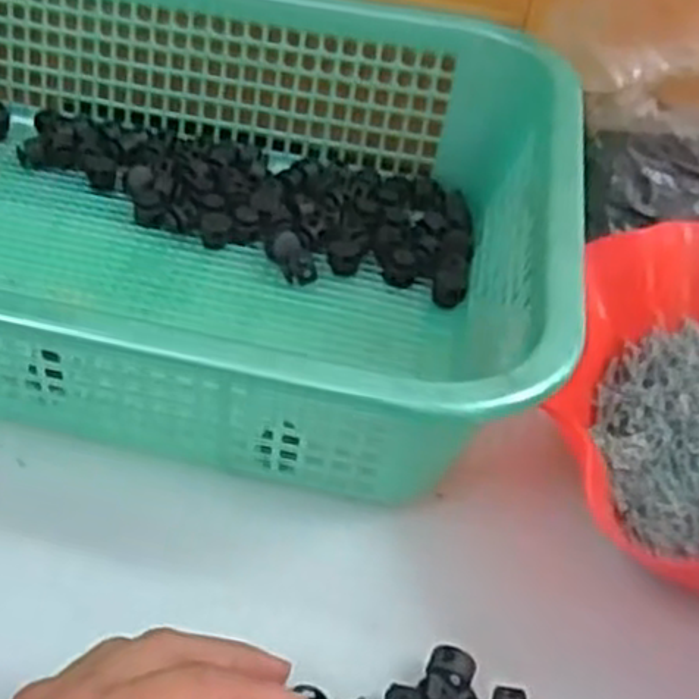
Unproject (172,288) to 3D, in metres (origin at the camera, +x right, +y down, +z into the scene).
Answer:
(-0.090, -0.031, 0.525)

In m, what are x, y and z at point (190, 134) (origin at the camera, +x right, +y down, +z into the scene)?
(-0.095, -0.127, 0.614)

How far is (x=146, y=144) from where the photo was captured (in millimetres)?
599

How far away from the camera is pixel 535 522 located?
0.457 metres

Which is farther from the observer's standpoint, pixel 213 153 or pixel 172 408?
pixel 213 153

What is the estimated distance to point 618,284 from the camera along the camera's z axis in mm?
503

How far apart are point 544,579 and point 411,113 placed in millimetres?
280

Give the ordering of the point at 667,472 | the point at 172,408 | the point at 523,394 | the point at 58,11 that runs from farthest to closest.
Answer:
the point at 58,11
the point at 667,472
the point at 172,408
the point at 523,394

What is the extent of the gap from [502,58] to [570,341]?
0.735ft

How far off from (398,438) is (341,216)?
194mm

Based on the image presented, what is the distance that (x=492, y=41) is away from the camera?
0.564 m

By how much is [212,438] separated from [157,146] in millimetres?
234

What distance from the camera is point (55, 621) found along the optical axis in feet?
1.383

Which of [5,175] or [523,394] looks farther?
[5,175]

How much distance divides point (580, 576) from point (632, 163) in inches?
8.42

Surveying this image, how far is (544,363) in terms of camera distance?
15.05 inches

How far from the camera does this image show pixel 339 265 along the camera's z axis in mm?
546

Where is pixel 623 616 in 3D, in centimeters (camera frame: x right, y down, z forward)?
(10.6, 10.5, 42.7)

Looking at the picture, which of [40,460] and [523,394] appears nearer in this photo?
[523,394]

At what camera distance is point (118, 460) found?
45.9 centimetres

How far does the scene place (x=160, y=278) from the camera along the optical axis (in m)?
0.529

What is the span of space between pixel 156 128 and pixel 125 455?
0.775ft

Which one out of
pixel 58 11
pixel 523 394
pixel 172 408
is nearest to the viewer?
pixel 523 394
